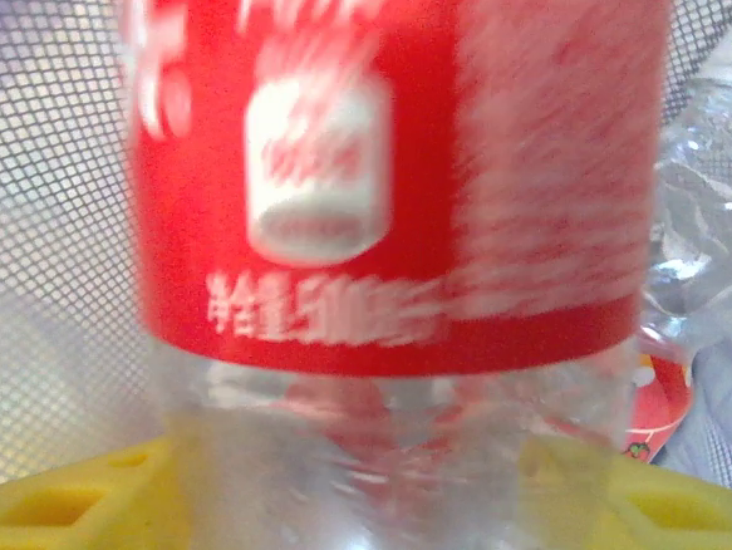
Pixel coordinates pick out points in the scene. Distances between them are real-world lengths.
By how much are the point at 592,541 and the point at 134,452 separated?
0.230 ft

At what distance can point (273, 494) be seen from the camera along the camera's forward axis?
0.070 meters

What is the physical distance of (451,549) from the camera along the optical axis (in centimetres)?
6.7

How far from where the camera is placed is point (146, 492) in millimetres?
68

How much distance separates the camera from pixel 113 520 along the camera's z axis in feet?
0.199

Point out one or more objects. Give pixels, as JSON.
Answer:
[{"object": "red label", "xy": [397, 234]}]

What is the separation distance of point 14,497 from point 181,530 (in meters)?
0.024

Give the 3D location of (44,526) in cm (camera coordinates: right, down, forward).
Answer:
(-4.1, 3.2, 6.0)

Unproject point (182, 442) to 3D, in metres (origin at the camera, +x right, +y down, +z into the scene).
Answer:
(-0.030, 0.027, 0.079)

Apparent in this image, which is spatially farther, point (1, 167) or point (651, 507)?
point (1, 167)

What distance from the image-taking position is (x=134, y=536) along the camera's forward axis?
0.203 feet

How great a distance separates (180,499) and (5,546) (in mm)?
24

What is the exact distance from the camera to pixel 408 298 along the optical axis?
0.229ft

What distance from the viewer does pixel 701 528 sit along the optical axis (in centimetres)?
6.4

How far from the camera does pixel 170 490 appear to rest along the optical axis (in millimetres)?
73

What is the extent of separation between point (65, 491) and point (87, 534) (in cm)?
1.5
